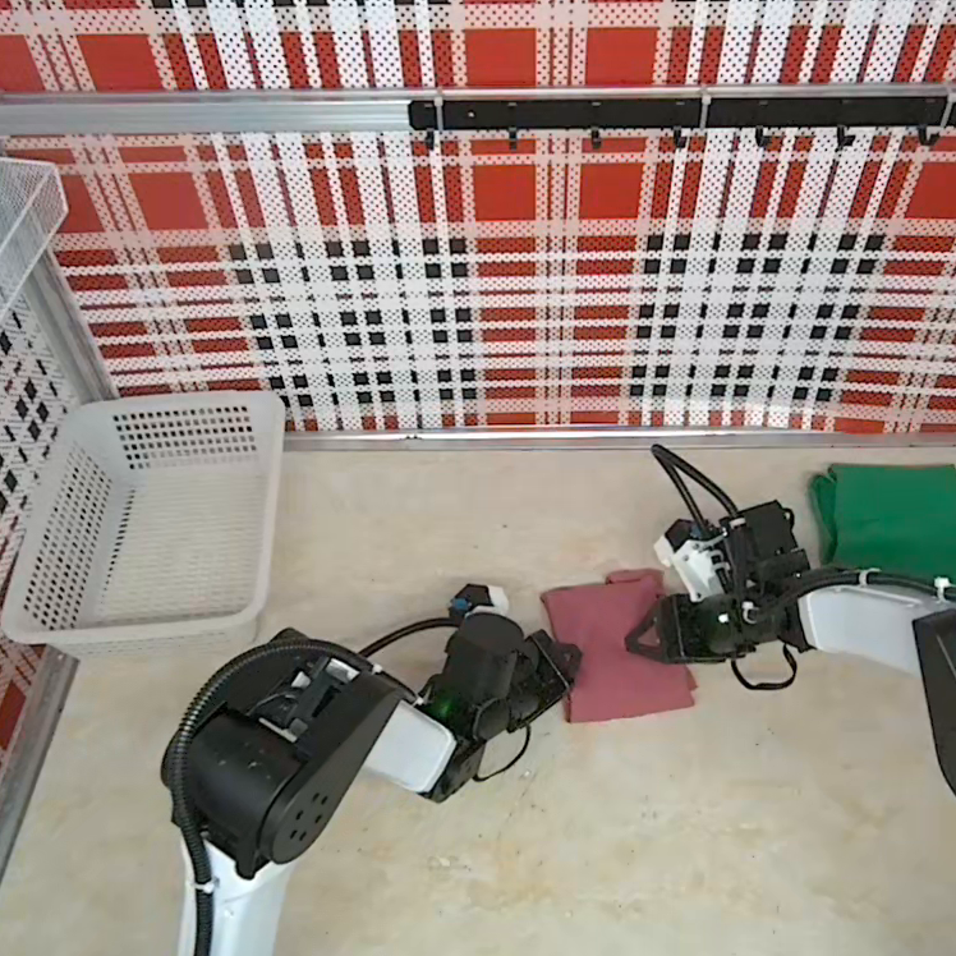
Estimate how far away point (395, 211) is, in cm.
103.0
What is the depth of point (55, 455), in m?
1.097
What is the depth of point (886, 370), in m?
1.206
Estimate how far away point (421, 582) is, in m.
1.103
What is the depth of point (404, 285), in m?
1.112
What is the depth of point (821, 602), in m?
0.738
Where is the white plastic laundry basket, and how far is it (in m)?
(150, 523), 1.150 m
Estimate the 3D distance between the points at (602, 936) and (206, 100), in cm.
88.0
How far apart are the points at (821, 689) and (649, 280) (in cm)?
50.8
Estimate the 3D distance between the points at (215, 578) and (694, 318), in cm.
65.7
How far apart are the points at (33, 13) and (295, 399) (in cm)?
51.7
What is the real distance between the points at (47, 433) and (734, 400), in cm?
86.3
